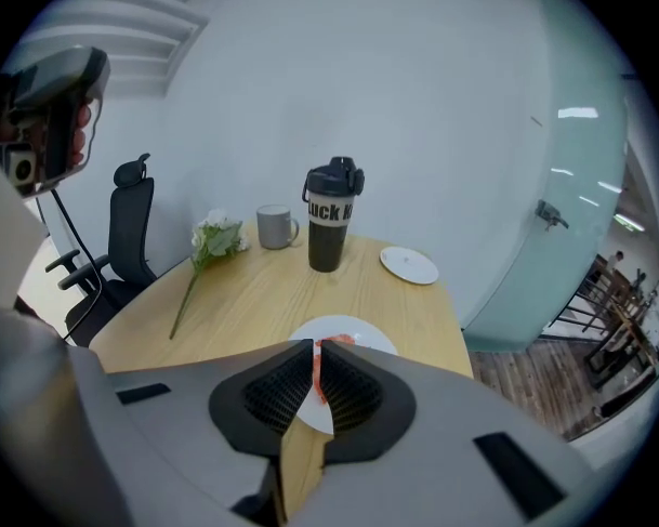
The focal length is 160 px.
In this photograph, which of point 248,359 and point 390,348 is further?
point 390,348

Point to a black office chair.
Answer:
(122,224)

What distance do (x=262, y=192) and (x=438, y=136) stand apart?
0.881 metres

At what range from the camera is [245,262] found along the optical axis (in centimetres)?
34.5

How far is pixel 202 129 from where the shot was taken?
674 mm

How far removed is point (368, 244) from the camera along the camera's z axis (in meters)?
0.478

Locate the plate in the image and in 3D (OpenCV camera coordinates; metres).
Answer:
(374, 336), at (0.067, 0.105, 0.223)

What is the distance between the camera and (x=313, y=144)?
0.642 metres

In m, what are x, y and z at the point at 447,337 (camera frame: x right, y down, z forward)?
(0.207, 0.127, 0.239)

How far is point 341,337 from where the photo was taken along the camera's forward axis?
21.9 centimetres

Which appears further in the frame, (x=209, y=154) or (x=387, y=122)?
(x=209, y=154)

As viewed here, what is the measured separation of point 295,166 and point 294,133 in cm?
15.5

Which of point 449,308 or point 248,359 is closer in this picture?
point 248,359

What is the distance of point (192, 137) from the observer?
0.714 meters

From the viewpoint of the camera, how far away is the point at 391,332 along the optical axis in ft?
0.789

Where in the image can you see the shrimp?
(340,338)

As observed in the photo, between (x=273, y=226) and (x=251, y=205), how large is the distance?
65.9cm

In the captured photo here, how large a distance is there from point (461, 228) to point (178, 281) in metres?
1.043

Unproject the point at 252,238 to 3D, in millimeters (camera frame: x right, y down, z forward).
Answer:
(-218, -72, 434)

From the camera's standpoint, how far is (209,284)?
27.6 centimetres
